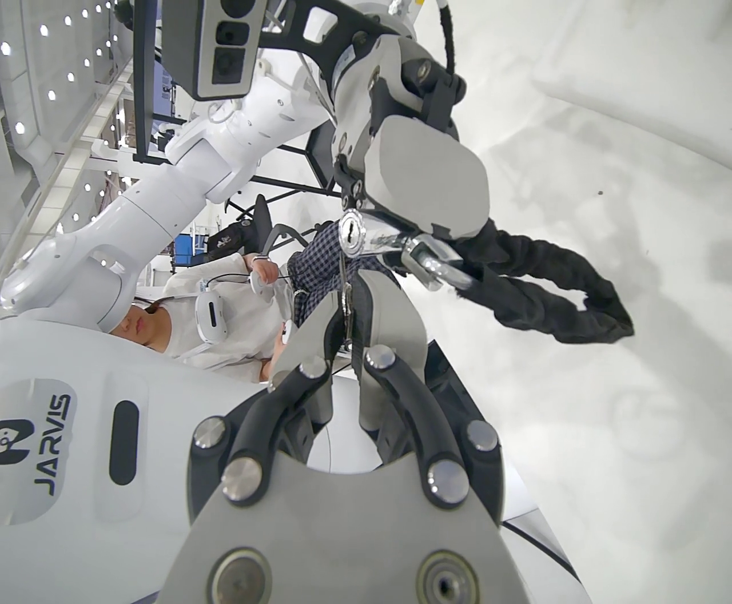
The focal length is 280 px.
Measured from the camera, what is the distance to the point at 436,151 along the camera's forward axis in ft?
0.37

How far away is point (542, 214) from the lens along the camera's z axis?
32.5 centimetres

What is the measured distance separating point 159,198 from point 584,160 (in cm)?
53.4

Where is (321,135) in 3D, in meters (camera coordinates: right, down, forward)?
(-0.165, -0.716, 1.253)

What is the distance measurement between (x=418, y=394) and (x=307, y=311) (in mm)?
905

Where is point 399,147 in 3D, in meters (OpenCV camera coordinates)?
(0.017, -0.056, 0.106)

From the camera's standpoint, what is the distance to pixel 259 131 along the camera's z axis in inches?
12.21

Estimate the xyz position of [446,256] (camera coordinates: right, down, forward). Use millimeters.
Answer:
(36, -13, 108)

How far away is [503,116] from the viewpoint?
35.9 centimetres

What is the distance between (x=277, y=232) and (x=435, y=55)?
789mm

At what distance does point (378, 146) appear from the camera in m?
0.10

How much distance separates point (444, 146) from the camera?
116 mm

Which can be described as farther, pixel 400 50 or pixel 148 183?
pixel 148 183

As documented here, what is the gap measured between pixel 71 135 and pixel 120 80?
1.37 meters

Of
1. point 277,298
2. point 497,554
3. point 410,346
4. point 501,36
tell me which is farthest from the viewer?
point 277,298

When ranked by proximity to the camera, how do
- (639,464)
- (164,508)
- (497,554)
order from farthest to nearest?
1. (639,464)
2. (164,508)
3. (497,554)

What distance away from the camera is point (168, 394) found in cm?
27.0

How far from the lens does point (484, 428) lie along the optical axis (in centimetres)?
7.4

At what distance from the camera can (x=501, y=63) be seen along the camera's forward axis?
35.3cm

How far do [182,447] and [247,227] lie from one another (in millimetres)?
2071

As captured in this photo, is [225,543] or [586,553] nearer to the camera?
[225,543]

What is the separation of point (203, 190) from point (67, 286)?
0.20 metres
